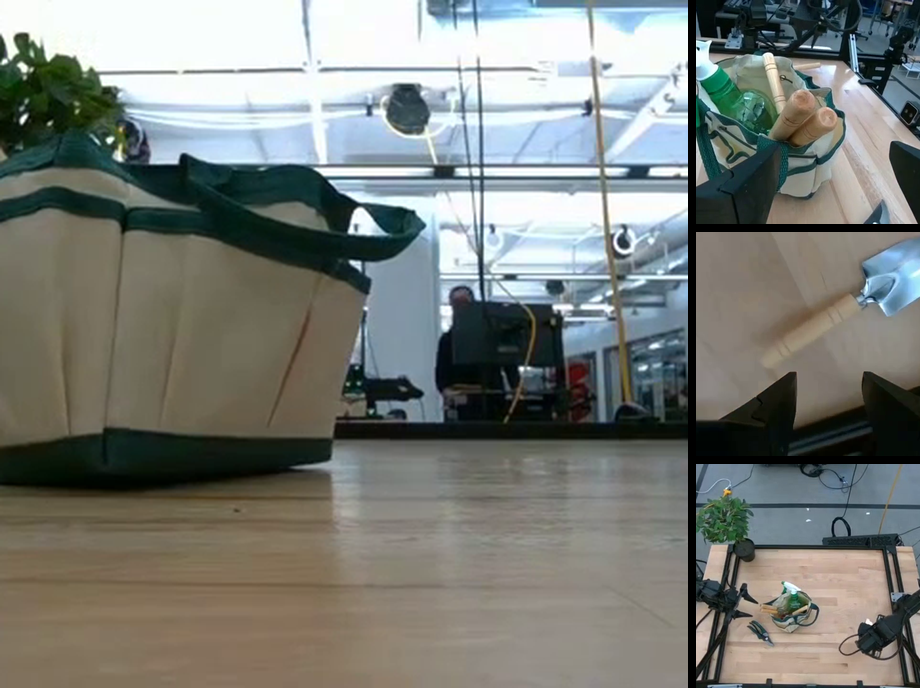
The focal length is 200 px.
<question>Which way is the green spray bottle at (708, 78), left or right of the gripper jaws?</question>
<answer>left</answer>
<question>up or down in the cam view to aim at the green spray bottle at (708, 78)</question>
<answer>up</answer>
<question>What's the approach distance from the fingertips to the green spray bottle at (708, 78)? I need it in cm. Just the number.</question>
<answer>11.0</answer>
